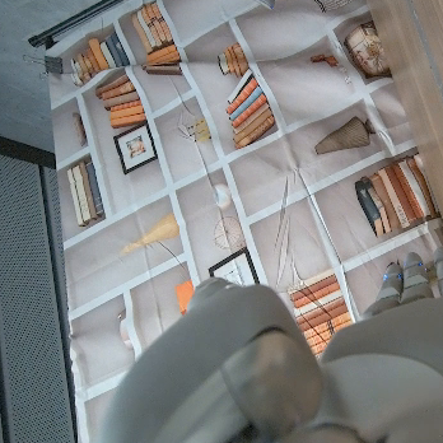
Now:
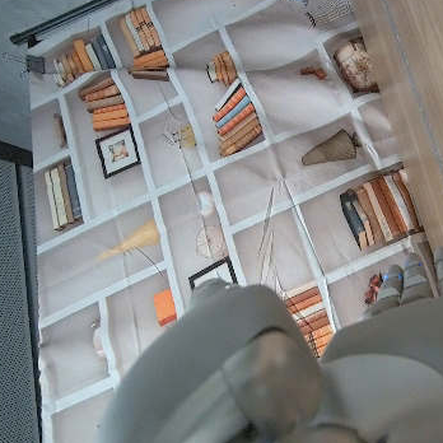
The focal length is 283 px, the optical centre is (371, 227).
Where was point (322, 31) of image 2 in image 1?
[332, 17]
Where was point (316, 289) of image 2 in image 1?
[333, 278]
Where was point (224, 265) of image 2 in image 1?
[242, 256]
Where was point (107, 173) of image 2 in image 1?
[126, 169]
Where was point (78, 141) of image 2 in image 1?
[97, 139]
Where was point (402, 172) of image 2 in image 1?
[418, 158]
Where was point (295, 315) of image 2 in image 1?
[314, 303]
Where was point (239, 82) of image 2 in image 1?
[251, 73]
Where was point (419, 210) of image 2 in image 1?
[436, 196]
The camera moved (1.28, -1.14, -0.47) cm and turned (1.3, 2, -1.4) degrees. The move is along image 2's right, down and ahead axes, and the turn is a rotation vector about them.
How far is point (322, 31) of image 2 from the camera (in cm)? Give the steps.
Match in image 1: (332, 17)
Lens distortion: small, but non-square pixels can throw off triangulation
Estimated depth: about 70.7 cm
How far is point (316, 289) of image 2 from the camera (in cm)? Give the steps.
Match in image 1: (333, 278)
Lens distortion: small, but non-square pixels can throw off triangulation
Estimated depth: about 57.0 cm
